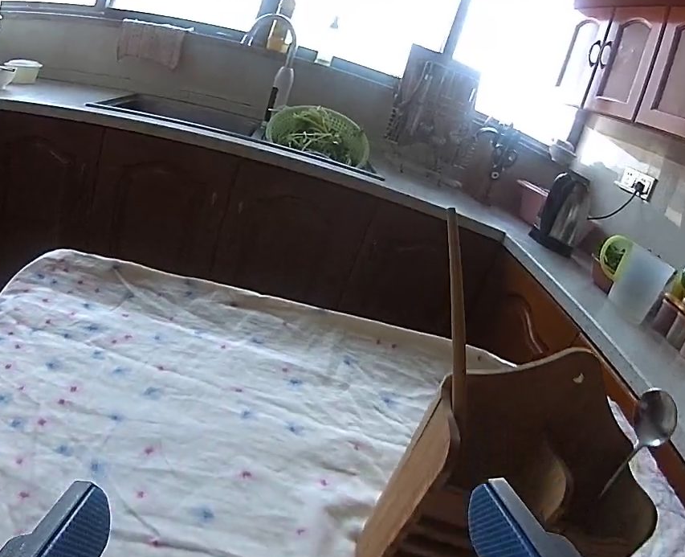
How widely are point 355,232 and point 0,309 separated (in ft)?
3.155

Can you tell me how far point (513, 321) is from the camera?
3.760ft

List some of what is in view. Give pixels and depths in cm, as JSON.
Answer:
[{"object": "cloth", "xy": [148, 433], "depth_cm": 32.7}, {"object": "spoon", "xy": [650, 425], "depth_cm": 26.3}, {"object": "holder", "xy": [410, 498], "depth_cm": 23.9}]

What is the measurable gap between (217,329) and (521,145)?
1.601 m

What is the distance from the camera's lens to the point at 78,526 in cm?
8.2

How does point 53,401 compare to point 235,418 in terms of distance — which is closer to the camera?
point 53,401

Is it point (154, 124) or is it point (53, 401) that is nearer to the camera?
point (53, 401)

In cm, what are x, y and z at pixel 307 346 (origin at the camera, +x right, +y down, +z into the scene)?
(-3.6, 7.0, 50.5)

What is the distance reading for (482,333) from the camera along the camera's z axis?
1.266m

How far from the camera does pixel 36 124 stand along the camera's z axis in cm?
105.9

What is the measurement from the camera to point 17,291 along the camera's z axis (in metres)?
0.417

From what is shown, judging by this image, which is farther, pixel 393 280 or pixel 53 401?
pixel 393 280

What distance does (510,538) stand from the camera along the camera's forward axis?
9.0 cm

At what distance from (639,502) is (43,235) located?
139.0 centimetres

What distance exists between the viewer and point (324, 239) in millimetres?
1270

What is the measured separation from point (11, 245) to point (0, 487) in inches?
47.40

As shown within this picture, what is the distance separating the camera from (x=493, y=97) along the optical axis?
1.863m

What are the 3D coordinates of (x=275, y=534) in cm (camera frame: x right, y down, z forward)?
(-4.1, 16.5, 28.9)
